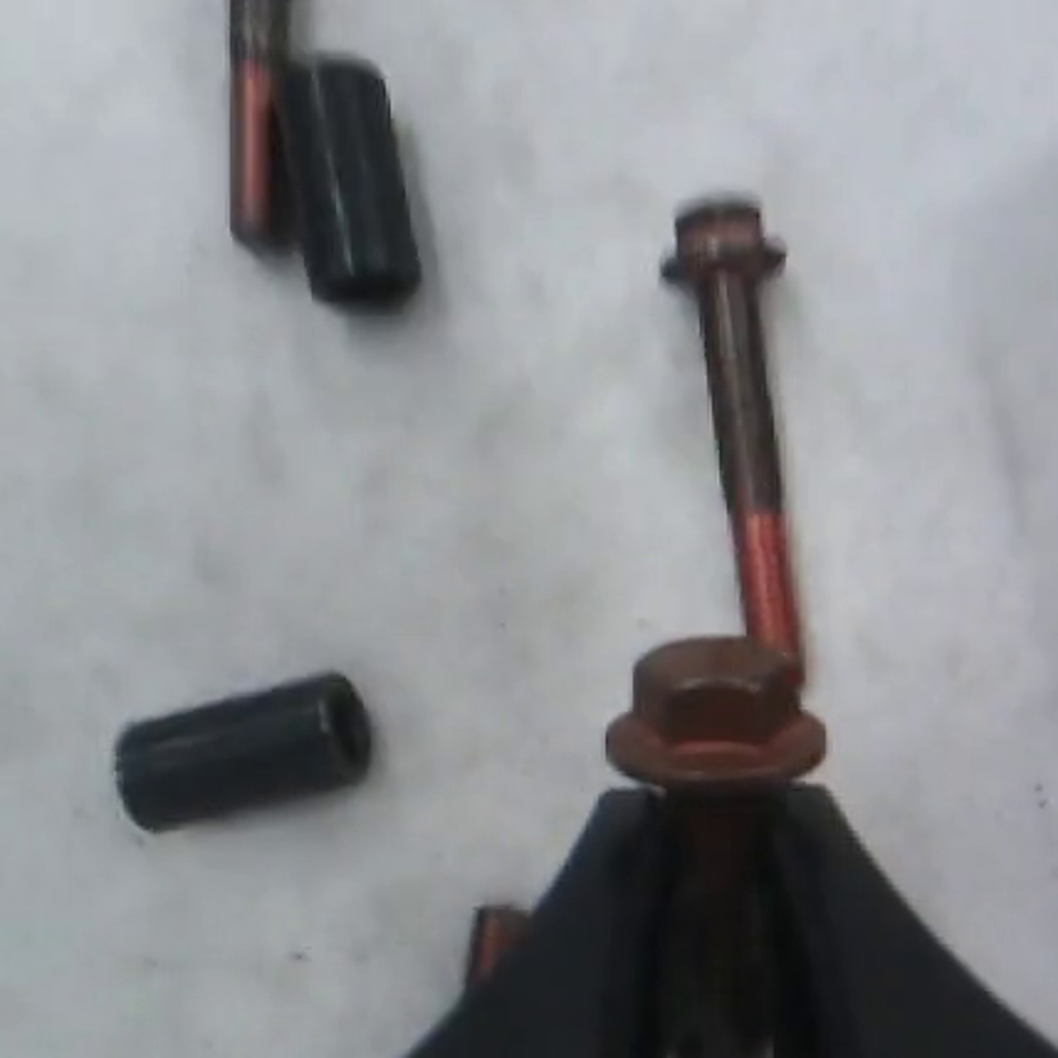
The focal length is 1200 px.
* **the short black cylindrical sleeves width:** 18 mm
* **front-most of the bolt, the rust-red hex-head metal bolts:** The bolt
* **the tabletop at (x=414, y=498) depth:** 205 mm
